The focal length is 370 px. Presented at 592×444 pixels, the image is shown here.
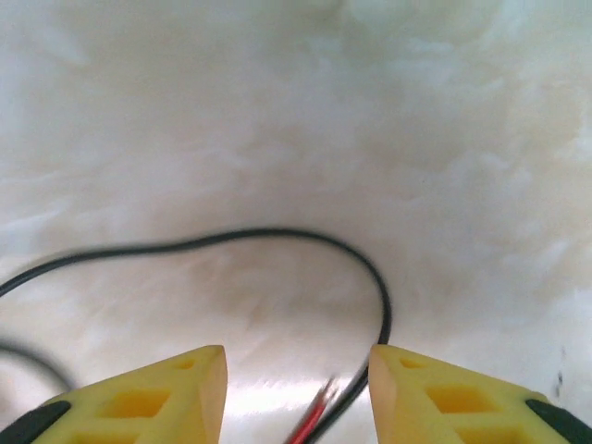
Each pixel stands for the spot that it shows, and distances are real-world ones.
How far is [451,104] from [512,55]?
0.077 ft

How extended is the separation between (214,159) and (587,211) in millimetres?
121

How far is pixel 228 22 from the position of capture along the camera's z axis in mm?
114

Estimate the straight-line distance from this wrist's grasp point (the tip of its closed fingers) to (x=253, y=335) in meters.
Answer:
0.033

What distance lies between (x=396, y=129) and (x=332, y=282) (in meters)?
0.053

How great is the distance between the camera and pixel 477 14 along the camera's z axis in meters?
0.111

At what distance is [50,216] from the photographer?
4.79 inches

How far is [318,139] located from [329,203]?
21mm

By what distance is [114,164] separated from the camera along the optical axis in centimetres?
11.9

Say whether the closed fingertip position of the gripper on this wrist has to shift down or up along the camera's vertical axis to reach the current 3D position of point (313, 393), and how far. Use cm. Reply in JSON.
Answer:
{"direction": "down", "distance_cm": 2.2}

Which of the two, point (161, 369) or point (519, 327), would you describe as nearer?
point (161, 369)

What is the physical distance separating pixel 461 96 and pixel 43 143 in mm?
136

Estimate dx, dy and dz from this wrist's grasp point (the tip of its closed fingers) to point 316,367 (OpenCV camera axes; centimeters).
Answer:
(0.6, 1.3, 3.0)

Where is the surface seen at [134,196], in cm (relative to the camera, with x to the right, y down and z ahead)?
(-5.3, -1.0, 12.0)

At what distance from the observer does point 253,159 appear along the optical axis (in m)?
0.117

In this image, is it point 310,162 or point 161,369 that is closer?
point 161,369

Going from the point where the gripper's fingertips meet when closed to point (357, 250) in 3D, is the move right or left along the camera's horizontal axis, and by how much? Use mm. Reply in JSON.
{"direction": "right", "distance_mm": 19}

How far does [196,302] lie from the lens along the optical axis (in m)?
0.122

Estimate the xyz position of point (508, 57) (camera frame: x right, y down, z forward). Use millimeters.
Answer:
(66, -52, 111)

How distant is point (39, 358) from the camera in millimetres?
126

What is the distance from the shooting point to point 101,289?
123 millimetres

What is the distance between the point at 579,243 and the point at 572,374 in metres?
0.044

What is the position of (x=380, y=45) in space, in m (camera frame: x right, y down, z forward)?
(0.026, -0.056, 0.113)

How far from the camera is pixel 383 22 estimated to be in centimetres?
11.2

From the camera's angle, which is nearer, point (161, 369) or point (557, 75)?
point (161, 369)
